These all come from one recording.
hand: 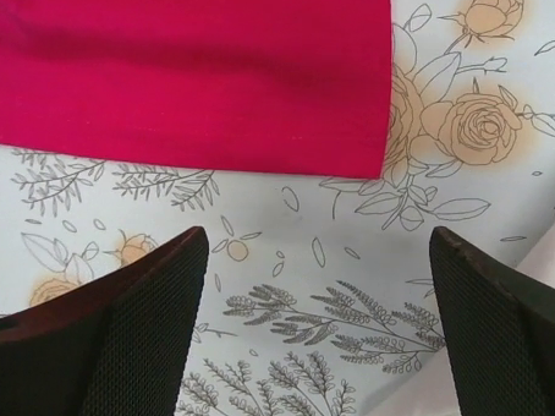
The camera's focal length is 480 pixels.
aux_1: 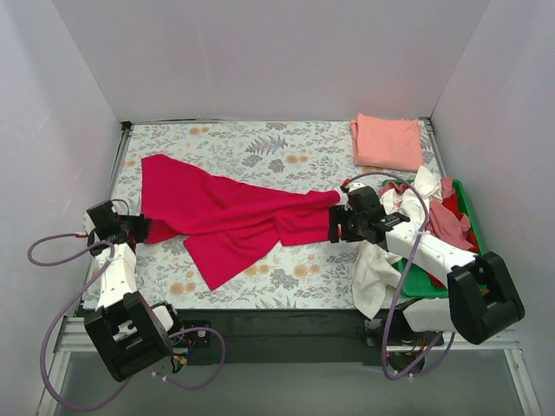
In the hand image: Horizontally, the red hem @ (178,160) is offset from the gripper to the left.
